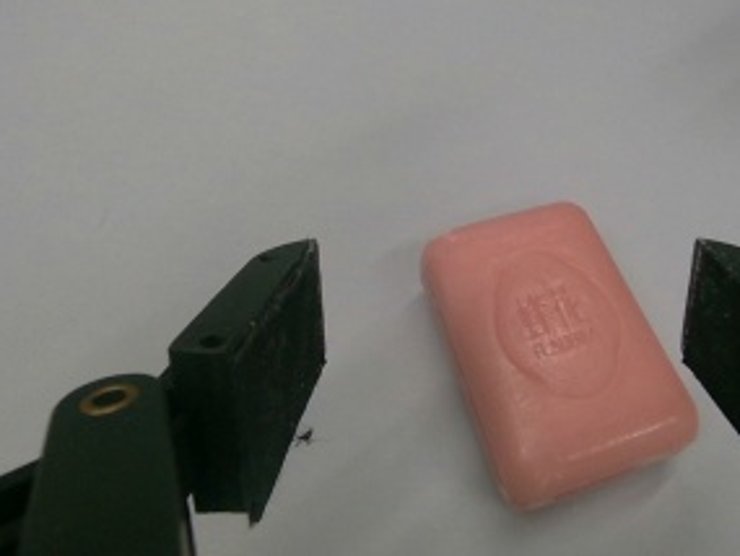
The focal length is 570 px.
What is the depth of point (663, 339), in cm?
17.8
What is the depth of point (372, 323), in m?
0.178
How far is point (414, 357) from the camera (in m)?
0.173
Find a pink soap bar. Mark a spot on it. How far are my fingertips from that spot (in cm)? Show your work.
Where the fingertips would meet: at (492, 282), depth: about 11.4 cm
Pink soap bar: at (580, 401), depth: about 13.9 cm
Forward = object depth - fingertip depth = 13.9 - 11.4 = 2.5 cm
Right of the fingertips: about 2.4 cm
Down from the fingertips: about 3.1 cm
Distance = sqrt(forward^2 + right^2 + down^2) = sqrt(2.5^2 + 2.4^2 + 3.1^2) = 4.6 cm
